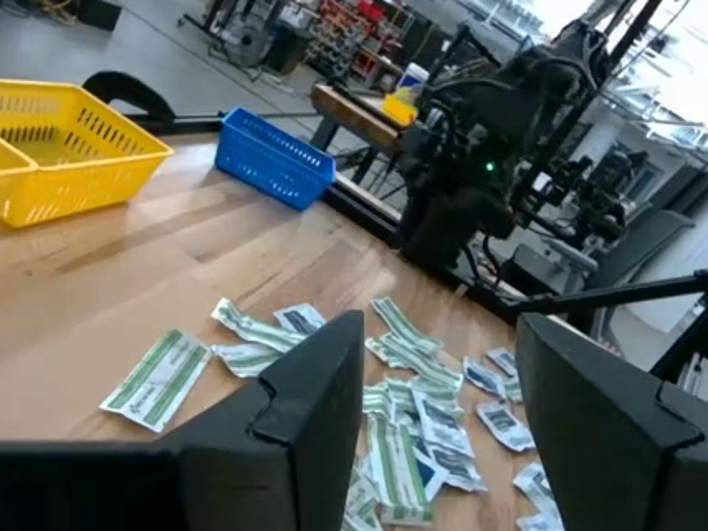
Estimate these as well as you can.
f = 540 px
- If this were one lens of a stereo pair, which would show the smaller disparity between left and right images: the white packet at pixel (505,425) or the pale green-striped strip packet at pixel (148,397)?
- The white packet
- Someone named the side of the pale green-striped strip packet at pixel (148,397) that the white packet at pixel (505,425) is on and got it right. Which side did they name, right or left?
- Right
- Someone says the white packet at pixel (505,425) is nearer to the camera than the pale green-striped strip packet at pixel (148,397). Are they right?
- No
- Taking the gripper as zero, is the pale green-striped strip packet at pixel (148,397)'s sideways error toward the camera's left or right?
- Left
